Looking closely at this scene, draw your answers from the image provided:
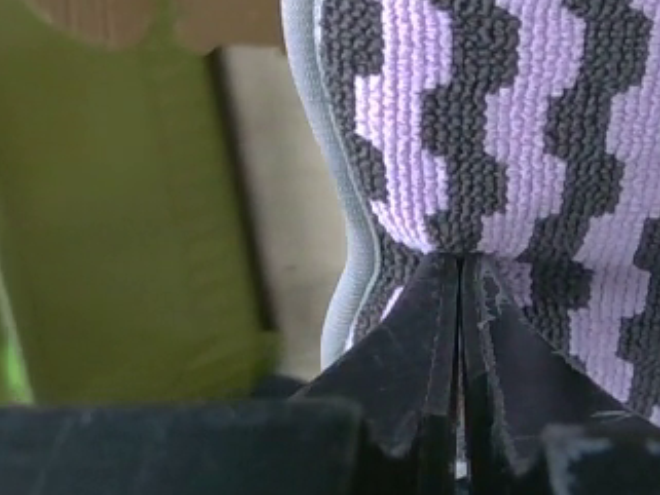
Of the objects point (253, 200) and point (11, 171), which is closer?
point (11, 171)

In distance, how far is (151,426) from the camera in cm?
3.6

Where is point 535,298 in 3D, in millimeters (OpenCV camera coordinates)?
(36, 9, 138)

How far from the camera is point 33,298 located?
0.478 m

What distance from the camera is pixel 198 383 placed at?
1.804 feet

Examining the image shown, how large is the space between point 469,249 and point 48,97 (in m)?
0.390

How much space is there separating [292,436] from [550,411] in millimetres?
49

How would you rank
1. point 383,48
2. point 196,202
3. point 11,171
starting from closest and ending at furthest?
point 383,48
point 11,171
point 196,202

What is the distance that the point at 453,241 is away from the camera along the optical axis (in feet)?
0.437

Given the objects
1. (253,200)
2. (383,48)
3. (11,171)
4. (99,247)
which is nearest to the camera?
(383,48)

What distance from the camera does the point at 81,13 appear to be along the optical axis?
0.889ft

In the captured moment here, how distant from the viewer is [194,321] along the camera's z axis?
0.543 metres

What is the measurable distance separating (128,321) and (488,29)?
0.435 metres

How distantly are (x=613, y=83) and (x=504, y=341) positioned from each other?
0.139 feet

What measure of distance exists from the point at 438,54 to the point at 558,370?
48 mm

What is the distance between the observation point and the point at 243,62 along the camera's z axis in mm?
531

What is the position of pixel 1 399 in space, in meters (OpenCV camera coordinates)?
(-0.263, 0.121, 0.722)

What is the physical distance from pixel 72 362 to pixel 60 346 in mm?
13

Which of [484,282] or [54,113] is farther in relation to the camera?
[54,113]

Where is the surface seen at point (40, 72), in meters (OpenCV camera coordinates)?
(-0.157, -0.097, 0.466)

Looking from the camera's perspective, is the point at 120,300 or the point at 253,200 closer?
the point at 120,300

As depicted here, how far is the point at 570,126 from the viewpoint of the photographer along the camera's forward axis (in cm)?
11.7

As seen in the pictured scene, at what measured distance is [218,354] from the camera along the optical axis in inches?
21.92
